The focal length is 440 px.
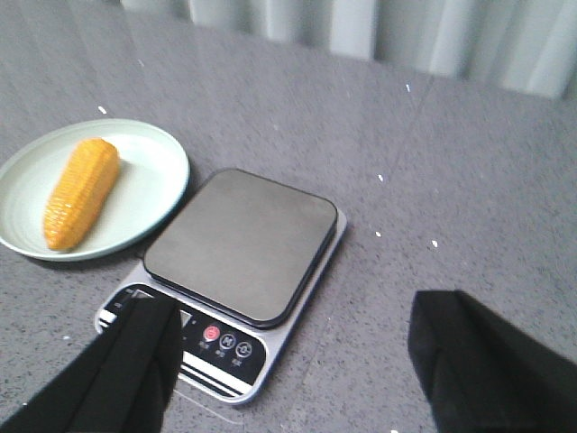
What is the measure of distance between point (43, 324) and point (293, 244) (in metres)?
0.22

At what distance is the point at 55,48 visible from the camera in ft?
2.29

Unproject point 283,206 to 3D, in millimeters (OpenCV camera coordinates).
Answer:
(-2, 0, 417)

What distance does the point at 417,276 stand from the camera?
0.41 meters

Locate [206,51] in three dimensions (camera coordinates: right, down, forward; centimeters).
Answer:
(-12.3, -23.8, 68.9)

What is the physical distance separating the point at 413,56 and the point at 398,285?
0.39 metres

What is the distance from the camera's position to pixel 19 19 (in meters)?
0.76

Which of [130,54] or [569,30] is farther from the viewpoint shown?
[130,54]

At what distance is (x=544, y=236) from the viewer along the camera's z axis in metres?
0.43

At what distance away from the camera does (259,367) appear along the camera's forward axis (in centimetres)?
32.9

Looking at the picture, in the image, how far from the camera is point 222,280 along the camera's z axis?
0.36 meters

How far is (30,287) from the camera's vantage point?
1.332 feet

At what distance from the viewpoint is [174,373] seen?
3.85 inches

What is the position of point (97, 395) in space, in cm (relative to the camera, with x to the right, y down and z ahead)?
(-3.1, 3.1, 7.3)

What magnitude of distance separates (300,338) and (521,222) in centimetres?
25.5

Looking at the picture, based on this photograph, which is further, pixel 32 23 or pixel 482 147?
pixel 32 23

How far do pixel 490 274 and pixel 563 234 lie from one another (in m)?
0.10

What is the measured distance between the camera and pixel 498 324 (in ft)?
0.29

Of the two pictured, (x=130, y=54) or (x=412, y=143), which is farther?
(x=130, y=54)

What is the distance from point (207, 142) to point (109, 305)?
9.51 inches

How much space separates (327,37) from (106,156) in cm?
39.7

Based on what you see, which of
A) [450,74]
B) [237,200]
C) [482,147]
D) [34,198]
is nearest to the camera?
[237,200]

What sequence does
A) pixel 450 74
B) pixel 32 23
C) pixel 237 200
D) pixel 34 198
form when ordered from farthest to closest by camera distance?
pixel 32 23 > pixel 450 74 > pixel 34 198 > pixel 237 200
